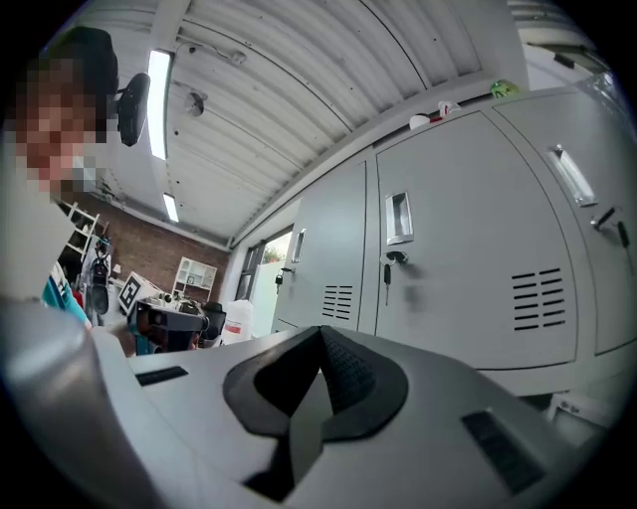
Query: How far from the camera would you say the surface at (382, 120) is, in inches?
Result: 34.4 inches
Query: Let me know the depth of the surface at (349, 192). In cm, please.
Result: 33.4 centimetres
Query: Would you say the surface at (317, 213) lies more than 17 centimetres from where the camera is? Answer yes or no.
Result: Yes
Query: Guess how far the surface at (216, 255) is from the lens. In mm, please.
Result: 3710 millimetres
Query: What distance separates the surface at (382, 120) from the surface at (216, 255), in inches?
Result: 178.7 inches
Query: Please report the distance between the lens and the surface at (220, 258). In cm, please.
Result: 376.3 centimetres
